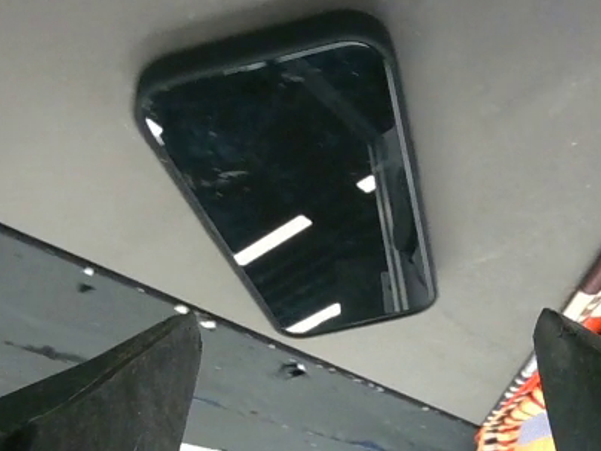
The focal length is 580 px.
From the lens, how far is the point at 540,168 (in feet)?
0.696

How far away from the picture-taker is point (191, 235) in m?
0.226

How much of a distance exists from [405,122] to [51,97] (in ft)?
0.336

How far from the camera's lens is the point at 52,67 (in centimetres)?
16.6

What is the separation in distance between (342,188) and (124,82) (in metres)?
0.075

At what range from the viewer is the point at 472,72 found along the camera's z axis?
0.176m

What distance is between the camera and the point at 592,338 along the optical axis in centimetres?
11.2

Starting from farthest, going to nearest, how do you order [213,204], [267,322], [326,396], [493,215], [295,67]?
[326,396]
[267,322]
[493,215]
[213,204]
[295,67]

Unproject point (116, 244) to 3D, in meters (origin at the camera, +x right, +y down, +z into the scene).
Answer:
(-0.068, 0.008, 0.226)

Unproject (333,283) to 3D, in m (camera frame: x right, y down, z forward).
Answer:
(0.014, 0.024, 0.239)

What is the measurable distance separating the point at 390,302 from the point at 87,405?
0.174 metres

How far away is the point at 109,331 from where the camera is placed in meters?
0.266

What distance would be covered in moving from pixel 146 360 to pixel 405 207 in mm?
117

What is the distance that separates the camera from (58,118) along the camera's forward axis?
17.9 centimetres

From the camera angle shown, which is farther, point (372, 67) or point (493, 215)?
point (493, 215)

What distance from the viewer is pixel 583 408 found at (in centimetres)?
10.7

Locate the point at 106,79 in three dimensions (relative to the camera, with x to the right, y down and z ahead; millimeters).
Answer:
(-54, -41, 170)

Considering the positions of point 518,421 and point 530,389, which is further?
point 518,421

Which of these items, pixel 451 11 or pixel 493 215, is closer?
pixel 451 11

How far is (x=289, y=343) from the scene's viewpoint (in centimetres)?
29.6

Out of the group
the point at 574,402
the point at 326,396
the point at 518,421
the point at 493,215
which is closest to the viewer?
the point at 574,402

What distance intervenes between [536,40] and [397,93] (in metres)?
0.045

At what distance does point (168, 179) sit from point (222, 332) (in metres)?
0.101
